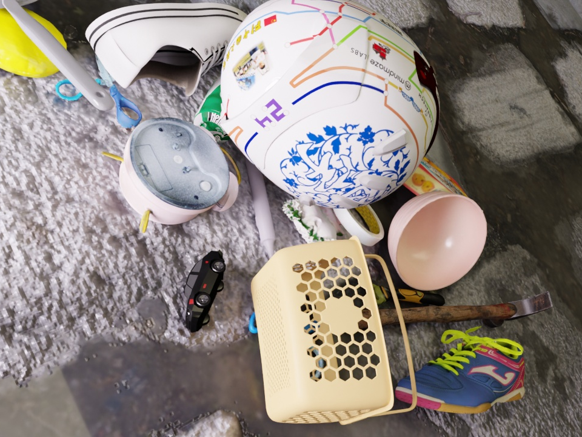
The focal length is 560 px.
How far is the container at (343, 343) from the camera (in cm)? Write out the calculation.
Endpoints: (342, 239), (342, 425)
Real size ≈ 20.1 cm
Apparent size = 425 - 239 = 186 px
Depth = focal length * real size / apparent size = 560 * 20.1 / 186 = 60.5 cm
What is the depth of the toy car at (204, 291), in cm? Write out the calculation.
Endpoints: (219, 250), (185, 327)
Real size ≈ 8.8 cm
Apparent size = sqrt((219 - 185)^2 + (327 - 250)^2) = 84 px
Depth = focal length * real size / apparent size = 560 * 8.8 / 84 = 58.7 cm
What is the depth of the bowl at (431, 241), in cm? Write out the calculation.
Endpoints: (387, 240), (486, 240)
Real size ≈ 14.4 cm
Apparent size = 486 - 387 = 99 px
Depth = focal length * real size / apparent size = 560 * 14.4 / 99 = 81.5 cm
